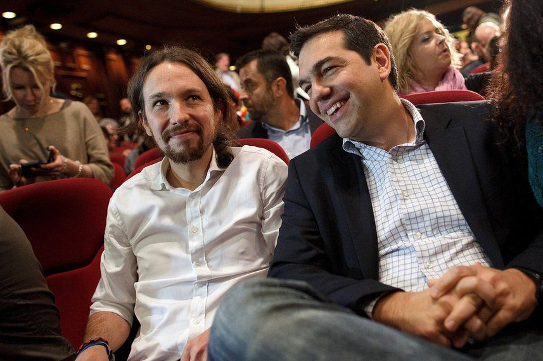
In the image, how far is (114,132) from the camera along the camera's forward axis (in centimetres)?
181

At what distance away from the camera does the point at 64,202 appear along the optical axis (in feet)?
5.20

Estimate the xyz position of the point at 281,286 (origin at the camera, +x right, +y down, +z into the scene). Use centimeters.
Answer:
(2, 21, 83)

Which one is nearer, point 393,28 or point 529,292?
point 529,292

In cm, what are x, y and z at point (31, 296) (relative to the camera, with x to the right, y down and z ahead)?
(-73, 35, 129)

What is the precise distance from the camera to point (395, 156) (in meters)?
1.22

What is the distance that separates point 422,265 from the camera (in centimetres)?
106

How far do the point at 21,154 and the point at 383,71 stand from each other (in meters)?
1.98

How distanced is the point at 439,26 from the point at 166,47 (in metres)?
1.67

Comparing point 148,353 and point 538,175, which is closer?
point 538,175

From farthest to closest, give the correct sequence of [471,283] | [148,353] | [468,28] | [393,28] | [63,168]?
[468,28], [393,28], [63,168], [148,353], [471,283]

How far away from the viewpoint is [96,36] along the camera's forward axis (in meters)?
7.91

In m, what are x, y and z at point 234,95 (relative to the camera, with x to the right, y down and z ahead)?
(-0.32, -0.73, 3.68)

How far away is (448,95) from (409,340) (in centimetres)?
111

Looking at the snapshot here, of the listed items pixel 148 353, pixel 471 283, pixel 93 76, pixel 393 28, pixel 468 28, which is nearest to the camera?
pixel 471 283

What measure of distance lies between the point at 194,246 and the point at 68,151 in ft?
4.71

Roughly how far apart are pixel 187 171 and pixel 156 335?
52 centimetres

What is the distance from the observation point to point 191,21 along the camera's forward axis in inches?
323

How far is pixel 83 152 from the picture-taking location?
2424 mm

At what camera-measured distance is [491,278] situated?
869 mm

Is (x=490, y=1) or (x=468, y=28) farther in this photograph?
(x=490, y=1)

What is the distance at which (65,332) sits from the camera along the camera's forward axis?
153 centimetres

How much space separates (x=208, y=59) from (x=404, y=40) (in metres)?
1.27
